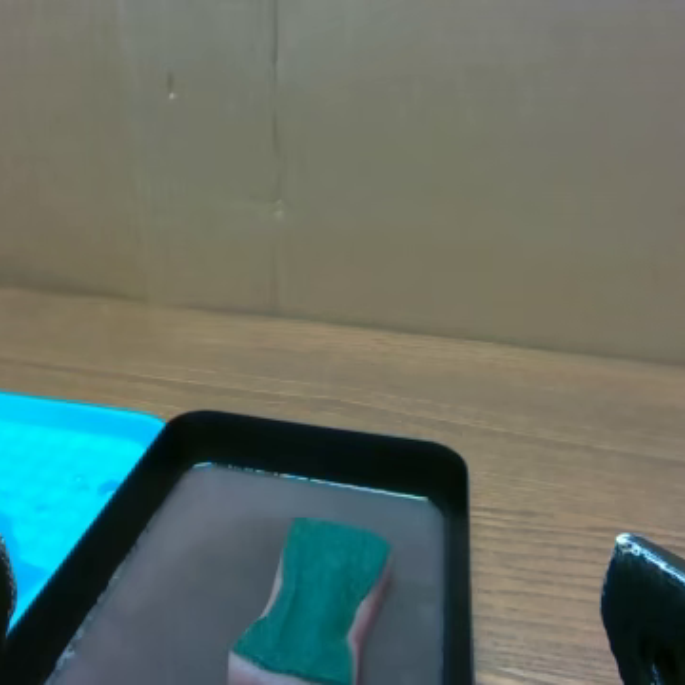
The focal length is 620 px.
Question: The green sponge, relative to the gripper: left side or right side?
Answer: Right

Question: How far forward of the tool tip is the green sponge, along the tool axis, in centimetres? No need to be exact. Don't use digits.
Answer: Sixteen centimetres

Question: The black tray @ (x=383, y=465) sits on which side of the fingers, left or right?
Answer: Right

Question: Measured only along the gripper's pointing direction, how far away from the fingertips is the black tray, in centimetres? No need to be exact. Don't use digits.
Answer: Twenty-five centimetres

